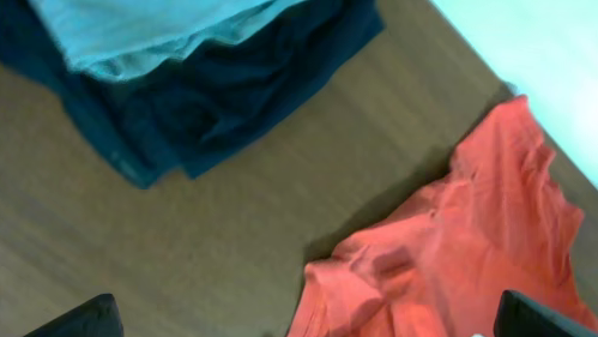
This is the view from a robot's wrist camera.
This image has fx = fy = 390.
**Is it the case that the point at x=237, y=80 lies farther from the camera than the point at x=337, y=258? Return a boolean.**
false

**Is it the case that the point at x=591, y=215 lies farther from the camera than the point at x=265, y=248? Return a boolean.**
true

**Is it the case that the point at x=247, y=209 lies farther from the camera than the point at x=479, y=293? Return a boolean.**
false

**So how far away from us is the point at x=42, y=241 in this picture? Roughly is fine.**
about 28 cm

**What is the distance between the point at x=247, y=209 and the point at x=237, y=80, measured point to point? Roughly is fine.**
about 10 cm

